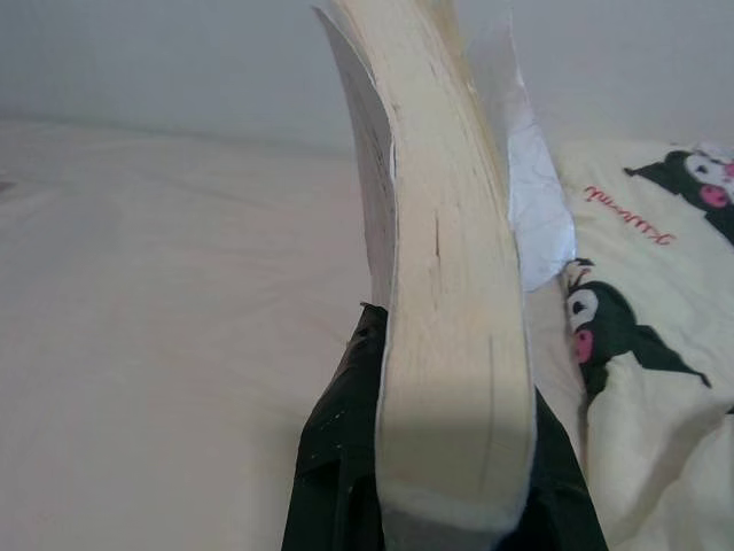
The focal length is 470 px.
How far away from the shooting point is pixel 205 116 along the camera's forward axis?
91.1 cm

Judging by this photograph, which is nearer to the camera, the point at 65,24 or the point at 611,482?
the point at 611,482

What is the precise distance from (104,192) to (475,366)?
2.883 ft

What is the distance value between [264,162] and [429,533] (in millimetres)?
881

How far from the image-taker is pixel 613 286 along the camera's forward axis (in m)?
0.580

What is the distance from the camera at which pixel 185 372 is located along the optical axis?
52.0 cm

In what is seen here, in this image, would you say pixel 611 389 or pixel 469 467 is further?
pixel 611 389

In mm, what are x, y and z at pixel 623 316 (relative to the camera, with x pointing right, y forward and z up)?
(291, 544, -48)

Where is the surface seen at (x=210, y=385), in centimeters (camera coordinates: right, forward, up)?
(-17.7, 50.9, -11.9)

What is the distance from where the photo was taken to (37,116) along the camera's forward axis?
0.941m

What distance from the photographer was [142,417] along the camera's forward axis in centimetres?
47.4

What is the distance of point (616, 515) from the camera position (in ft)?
1.199

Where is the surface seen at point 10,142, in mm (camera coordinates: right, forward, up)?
(-687, 882, 251)

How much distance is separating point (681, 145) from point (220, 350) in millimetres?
837

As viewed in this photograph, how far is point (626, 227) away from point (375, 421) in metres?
0.726

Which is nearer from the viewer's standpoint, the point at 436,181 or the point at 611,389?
the point at 436,181

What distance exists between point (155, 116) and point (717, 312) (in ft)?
3.240

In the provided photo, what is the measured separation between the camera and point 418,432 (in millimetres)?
61

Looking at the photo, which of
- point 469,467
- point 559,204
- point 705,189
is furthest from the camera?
point 705,189

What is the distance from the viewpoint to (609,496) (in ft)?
1.263

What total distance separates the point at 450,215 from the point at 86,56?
1.031 meters

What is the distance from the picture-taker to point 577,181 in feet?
2.426

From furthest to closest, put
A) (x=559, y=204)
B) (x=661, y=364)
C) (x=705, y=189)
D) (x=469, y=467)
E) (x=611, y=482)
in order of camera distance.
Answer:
(x=705, y=189), (x=661, y=364), (x=611, y=482), (x=559, y=204), (x=469, y=467)
